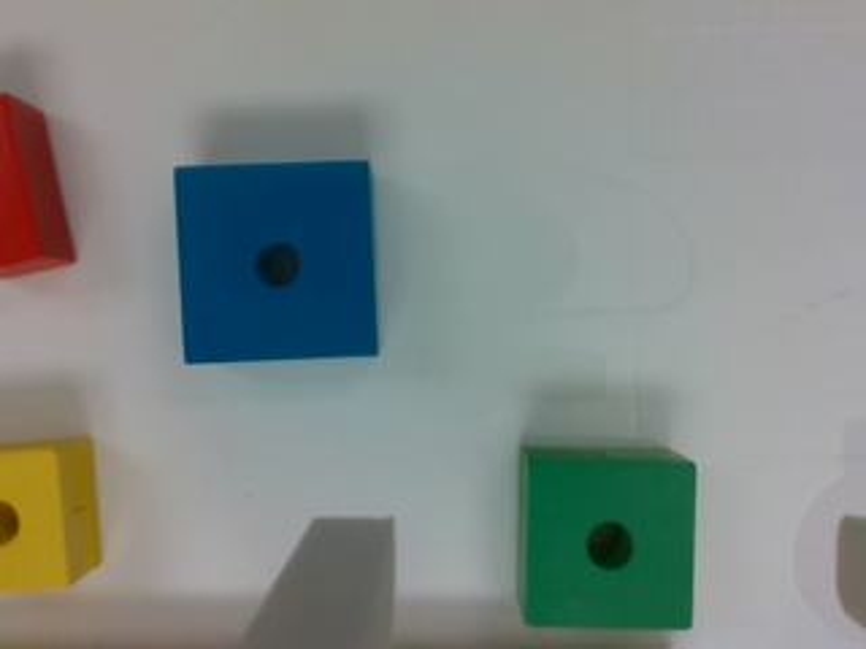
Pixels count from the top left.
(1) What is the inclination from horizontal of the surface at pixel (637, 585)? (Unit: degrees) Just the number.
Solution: 2
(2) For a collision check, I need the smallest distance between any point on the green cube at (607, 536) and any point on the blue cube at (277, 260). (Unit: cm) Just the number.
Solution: 6.4
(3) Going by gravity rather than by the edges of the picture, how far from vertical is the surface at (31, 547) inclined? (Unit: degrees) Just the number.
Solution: 86
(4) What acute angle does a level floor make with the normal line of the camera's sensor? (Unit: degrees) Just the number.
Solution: 89
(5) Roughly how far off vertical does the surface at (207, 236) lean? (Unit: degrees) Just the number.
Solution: 89
